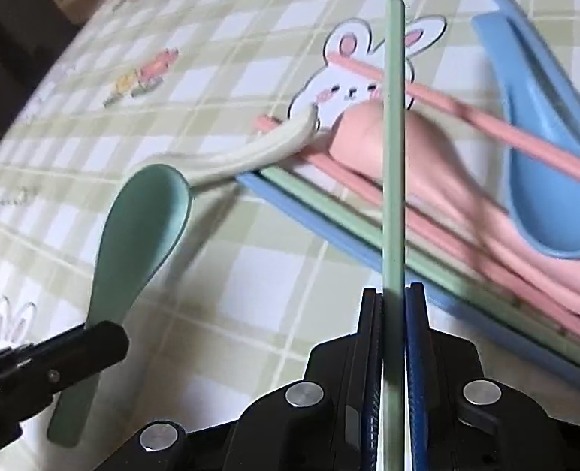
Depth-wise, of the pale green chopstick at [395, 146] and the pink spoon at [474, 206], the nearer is the pale green chopstick.
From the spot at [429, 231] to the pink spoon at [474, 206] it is 0.019 m.
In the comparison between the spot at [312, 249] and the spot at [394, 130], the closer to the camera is the spot at [394, 130].
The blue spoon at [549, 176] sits 0.142 m from the camera.
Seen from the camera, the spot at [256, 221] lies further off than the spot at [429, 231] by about 0.052 m.
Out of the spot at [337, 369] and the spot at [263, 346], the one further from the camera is the spot at [263, 346].
